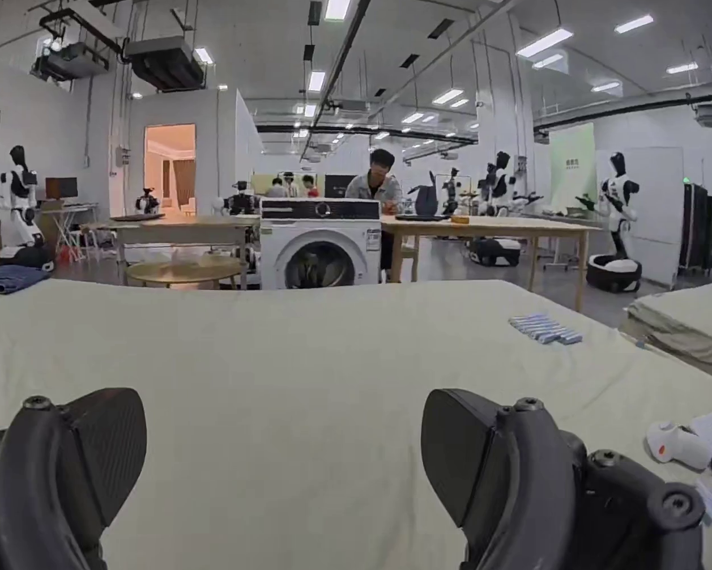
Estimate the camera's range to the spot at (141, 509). The spot at (141, 509) appears at a camera distance of 0.23 m.
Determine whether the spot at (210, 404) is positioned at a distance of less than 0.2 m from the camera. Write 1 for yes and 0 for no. 0
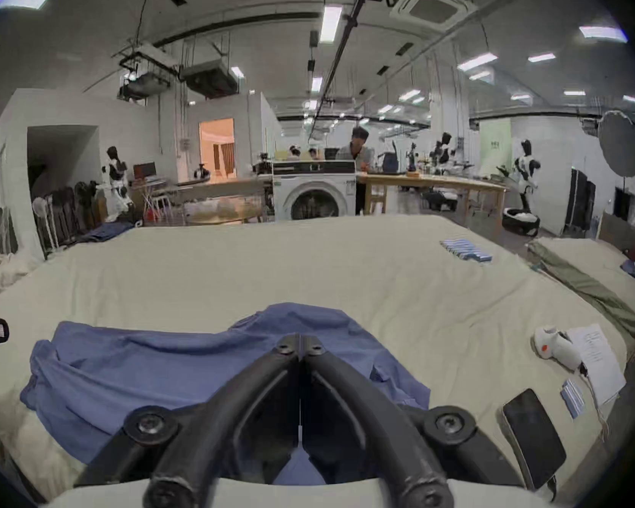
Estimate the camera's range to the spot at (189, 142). The spot at (189, 142) appears at a camera distance of 5.06 m.
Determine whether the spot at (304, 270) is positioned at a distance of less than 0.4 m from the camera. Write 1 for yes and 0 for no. 0
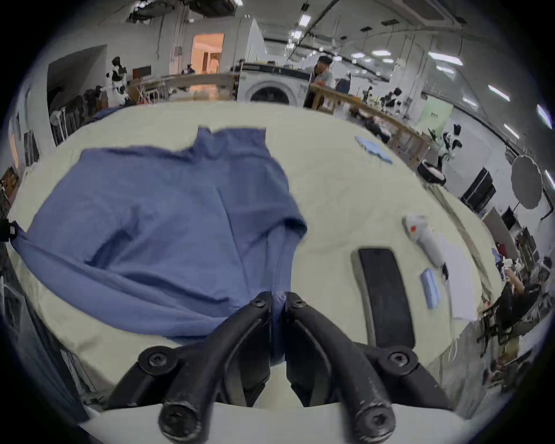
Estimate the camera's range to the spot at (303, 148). The spot at (303, 148) appears at a camera distance of 0.40 m.
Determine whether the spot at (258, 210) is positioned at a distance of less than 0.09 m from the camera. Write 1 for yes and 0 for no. 0
